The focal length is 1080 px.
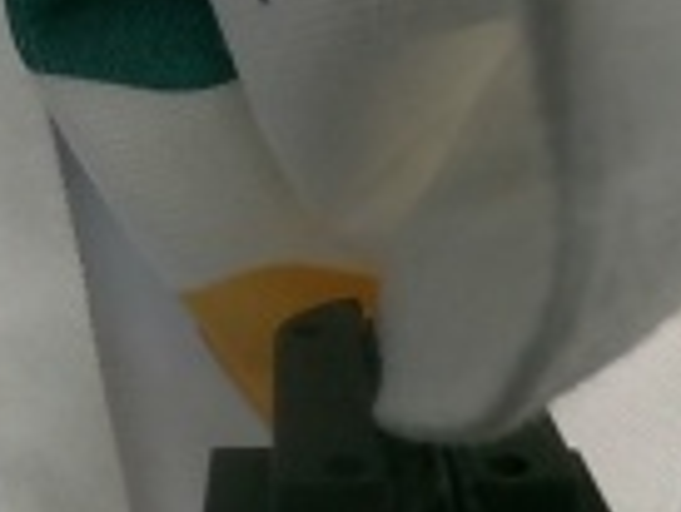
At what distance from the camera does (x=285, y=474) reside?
8.1cm

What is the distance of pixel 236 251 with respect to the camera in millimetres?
133

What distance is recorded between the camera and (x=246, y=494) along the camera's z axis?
8.8 centimetres

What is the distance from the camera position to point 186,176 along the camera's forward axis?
0.423 ft

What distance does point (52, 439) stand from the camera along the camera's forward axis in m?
0.166

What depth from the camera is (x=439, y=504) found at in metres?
0.085

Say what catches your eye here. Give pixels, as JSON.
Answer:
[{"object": "white fabric", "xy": [618, 52]}]
